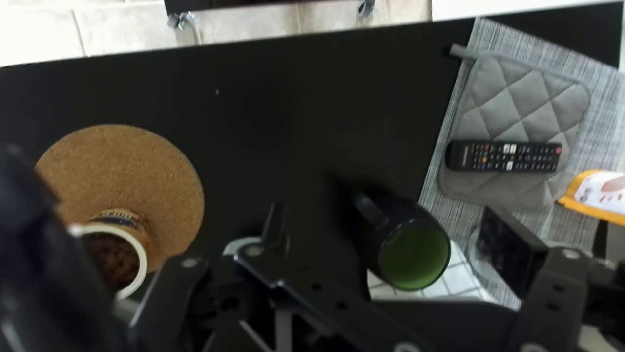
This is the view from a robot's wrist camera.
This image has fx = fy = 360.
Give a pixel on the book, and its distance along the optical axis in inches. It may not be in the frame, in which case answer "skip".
skip
Tell me the distance from the camera to the spot at pixel (576, 211). Round it.
Roughly 22in.
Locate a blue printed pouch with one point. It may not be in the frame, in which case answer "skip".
skip
How far away from the viewer does the pouch sit? Round it. It may not be in the frame, in which case answer "skip".
Estimated at 20in.
